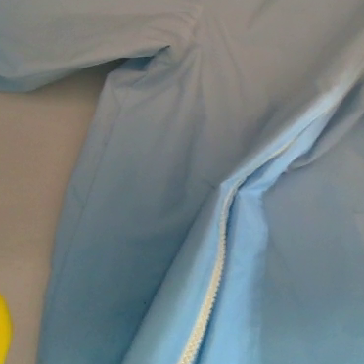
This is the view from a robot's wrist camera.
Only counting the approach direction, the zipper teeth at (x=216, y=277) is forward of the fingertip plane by 0.116 m.
